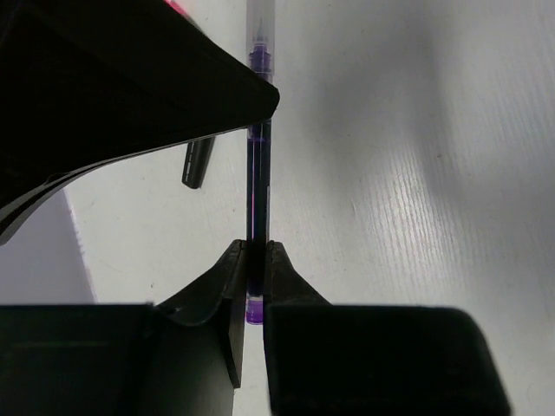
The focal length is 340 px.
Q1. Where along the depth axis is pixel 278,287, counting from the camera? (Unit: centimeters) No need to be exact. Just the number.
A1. 9

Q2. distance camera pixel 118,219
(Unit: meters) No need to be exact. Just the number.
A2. 0.50

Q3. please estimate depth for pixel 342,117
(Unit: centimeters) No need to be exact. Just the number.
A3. 28

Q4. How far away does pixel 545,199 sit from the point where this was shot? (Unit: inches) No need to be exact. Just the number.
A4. 8

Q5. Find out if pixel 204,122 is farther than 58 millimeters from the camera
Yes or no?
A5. yes

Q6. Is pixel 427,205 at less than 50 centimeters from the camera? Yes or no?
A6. yes

